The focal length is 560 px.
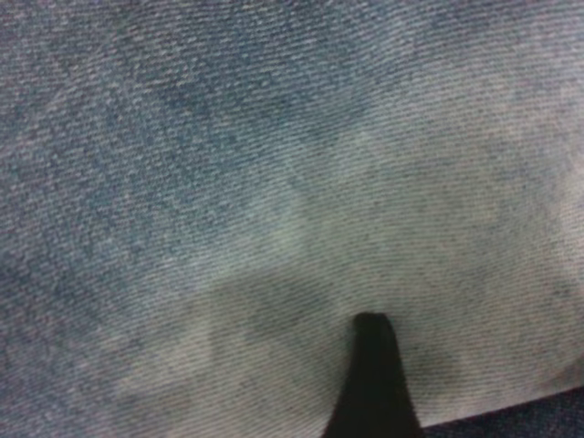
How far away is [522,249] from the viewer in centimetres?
12.1

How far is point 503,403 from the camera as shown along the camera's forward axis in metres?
0.124

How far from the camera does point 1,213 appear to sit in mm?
109

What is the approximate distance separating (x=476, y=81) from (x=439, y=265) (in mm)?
39

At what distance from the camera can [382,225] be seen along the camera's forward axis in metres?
0.118

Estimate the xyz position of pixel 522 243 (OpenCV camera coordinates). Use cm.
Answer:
(4.8, 0.4, 12.0)

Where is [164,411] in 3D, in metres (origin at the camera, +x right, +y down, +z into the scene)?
(-0.027, 0.038, 0.114)

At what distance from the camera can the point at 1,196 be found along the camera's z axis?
0.109 m

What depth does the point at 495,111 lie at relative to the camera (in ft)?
0.381

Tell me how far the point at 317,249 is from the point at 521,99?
0.052 meters

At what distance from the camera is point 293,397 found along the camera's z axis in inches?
4.63

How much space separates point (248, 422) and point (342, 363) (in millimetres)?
23

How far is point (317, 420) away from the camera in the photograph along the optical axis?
0.117 meters

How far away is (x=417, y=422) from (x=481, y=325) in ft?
0.140

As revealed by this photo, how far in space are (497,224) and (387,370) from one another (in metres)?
0.042

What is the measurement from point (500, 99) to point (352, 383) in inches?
2.58

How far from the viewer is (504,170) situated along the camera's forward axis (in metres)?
0.117

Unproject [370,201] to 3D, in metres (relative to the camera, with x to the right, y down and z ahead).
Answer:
(0.015, -0.005, 0.118)
